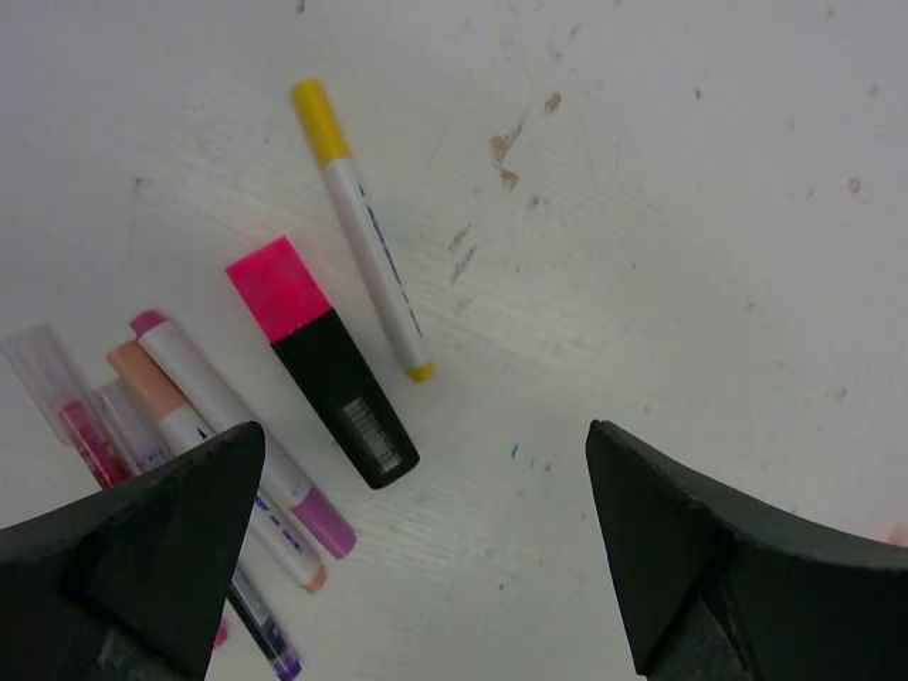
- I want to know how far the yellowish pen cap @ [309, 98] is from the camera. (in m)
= 0.21
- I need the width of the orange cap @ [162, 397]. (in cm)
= 1
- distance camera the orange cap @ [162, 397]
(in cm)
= 20
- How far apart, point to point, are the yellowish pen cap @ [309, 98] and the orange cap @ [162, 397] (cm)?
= 12
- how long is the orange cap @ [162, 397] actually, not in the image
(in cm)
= 3
